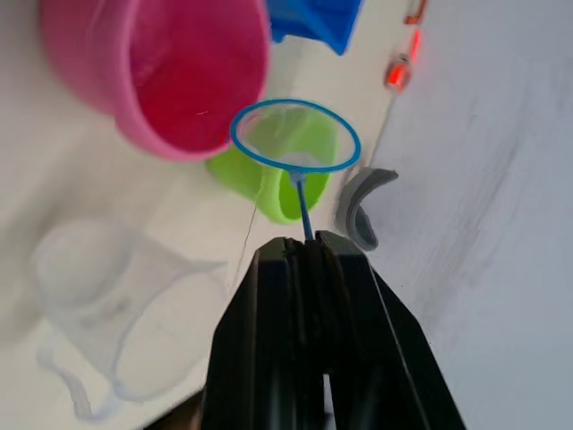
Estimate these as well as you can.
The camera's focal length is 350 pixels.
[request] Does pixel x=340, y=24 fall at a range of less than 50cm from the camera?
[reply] Yes
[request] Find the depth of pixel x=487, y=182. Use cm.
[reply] Approximately 65.5cm
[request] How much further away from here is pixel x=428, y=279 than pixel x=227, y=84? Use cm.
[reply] Approximately 48.6cm
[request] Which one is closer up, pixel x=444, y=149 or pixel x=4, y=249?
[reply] Pixel x=4, y=249
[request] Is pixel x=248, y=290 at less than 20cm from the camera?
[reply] Yes
